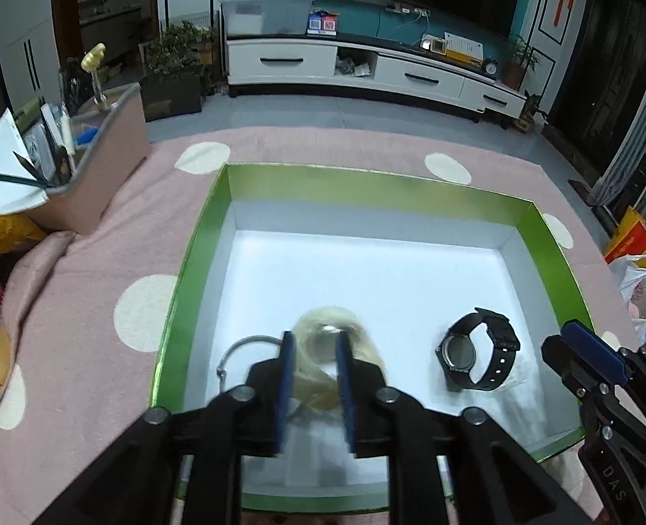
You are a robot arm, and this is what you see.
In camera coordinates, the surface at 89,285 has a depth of 7.7 inches.
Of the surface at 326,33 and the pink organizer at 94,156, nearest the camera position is the pink organizer at 94,156.
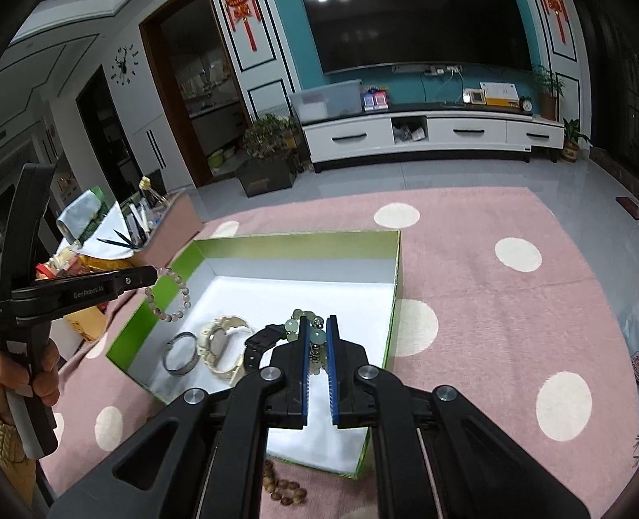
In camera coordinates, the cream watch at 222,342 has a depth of 9.9 inches.
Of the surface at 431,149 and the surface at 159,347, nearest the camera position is the surface at 159,347.
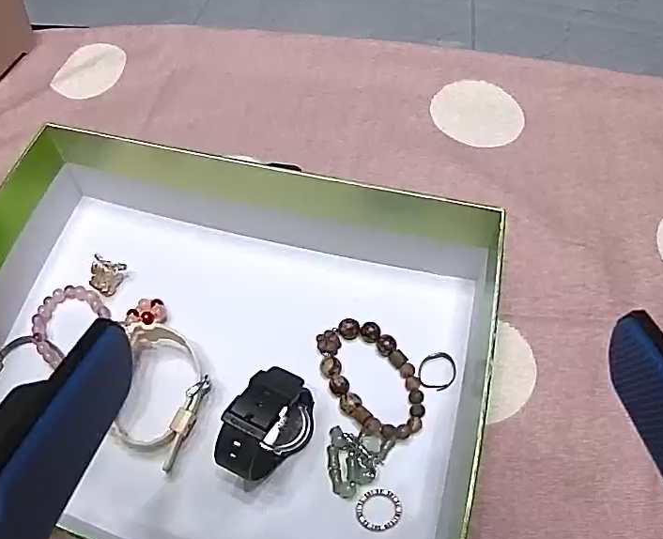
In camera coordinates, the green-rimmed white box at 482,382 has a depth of 9.7 inches.
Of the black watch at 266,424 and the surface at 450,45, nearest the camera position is the black watch at 266,424.
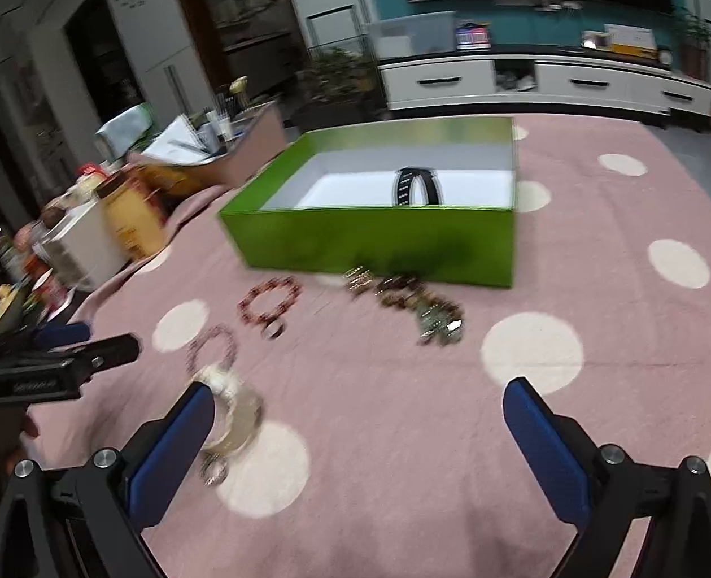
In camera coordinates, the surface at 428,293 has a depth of 10.1 inches.
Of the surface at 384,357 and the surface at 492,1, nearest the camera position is the surface at 384,357.
